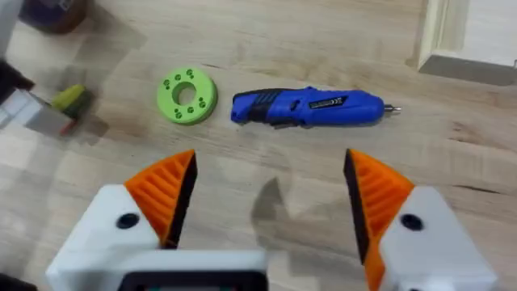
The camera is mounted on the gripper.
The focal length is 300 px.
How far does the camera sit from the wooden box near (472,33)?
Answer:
Maybe 370 millimeters.
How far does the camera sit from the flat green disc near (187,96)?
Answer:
Maybe 457 millimeters.
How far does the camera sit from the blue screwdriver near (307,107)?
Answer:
Maybe 387 millimeters.
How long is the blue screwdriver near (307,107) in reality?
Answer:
It measures roughly 203 millimeters.
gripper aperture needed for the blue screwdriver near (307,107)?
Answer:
50 millimeters wide.
